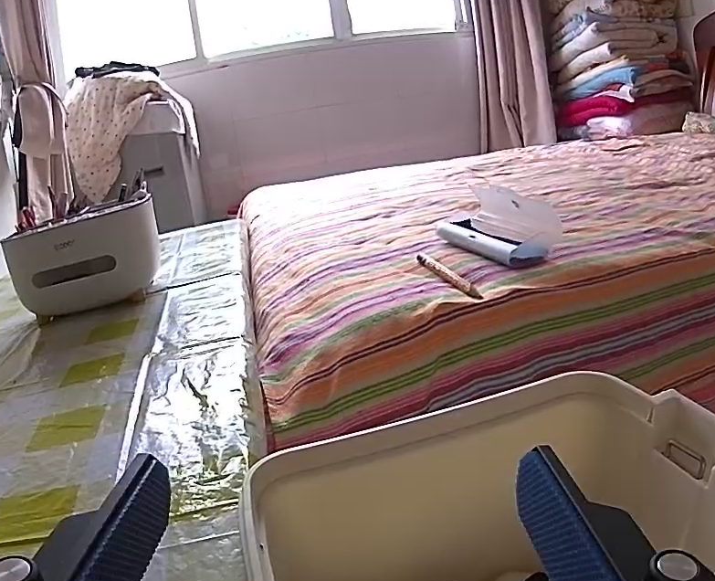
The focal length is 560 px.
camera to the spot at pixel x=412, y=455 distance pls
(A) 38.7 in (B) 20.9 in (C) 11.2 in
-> C
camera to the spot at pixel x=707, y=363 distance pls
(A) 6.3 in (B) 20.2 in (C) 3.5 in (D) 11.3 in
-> B
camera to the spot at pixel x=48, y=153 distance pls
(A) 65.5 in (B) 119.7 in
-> A
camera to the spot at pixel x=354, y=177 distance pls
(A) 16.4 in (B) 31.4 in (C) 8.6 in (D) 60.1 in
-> D
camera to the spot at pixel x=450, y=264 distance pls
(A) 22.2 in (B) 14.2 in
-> A
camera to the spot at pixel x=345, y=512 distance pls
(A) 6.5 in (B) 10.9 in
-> B
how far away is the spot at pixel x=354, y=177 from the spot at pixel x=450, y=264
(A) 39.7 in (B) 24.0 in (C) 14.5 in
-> A
